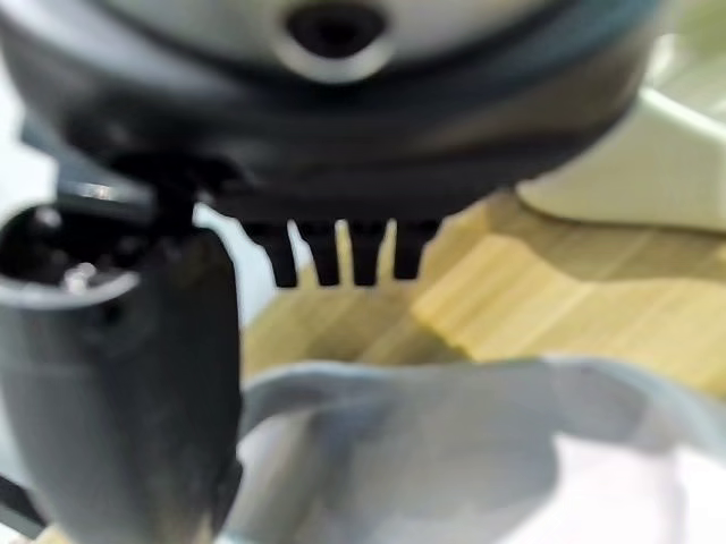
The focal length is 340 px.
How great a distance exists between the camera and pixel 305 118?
48 mm

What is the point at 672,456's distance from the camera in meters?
0.114

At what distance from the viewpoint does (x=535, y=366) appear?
0.150 meters

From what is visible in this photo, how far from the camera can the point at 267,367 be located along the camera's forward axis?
10.01 inches

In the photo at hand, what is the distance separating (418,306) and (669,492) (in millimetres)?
148

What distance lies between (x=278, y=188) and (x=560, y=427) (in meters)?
0.148

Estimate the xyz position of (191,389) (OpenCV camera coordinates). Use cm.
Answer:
(-3.8, 2.4, 7.7)

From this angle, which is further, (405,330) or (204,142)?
(405,330)

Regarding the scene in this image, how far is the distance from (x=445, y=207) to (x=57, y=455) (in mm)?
93

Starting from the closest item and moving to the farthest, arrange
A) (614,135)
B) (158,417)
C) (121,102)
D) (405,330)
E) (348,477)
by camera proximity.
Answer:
(121,102) < (158,417) < (614,135) < (348,477) < (405,330)

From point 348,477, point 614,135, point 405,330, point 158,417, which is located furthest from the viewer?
point 405,330

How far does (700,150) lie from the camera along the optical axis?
12.0 cm

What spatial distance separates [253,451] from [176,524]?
0.089 meters

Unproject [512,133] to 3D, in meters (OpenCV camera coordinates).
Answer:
(0.023, -0.023, 0.051)

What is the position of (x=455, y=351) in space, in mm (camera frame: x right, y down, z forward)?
(56, 40, 196)

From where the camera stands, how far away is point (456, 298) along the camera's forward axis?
21.1cm

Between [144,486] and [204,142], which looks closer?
[204,142]

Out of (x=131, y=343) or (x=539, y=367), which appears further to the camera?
(x=539, y=367)

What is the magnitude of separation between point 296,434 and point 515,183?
16.2cm

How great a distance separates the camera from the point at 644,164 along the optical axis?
0.134 m

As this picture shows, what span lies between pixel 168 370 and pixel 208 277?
0.068 ft

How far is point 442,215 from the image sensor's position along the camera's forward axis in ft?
0.242

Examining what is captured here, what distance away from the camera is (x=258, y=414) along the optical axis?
0.168 m
